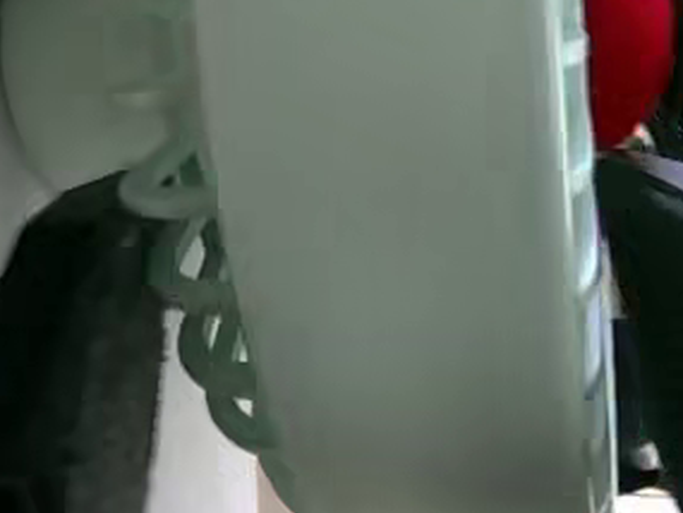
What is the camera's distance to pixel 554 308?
0.07m

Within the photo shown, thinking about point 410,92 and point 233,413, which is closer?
point 410,92

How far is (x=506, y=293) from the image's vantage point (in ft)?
0.23

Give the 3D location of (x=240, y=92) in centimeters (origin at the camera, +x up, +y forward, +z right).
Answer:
(1.2, 6.9, -0.8)

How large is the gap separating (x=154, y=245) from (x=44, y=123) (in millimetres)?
64

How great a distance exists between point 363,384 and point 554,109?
0.03 meters

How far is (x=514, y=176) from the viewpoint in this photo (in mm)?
67

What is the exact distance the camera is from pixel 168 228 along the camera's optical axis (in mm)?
87

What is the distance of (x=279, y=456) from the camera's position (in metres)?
0.08

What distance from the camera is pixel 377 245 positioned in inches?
2.82

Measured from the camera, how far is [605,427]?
7.9 centimetres

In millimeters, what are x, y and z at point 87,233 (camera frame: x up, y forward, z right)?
(2, 84, -23)

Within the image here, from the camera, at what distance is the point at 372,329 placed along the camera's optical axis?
0.245 feet

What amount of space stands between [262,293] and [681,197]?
37 millimetres

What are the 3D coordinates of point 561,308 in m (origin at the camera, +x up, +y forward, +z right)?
(-0.004, 0.070, 0.016)

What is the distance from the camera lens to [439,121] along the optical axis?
67 mm

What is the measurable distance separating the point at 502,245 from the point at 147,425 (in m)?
0.04

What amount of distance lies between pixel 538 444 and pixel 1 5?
0.10 m
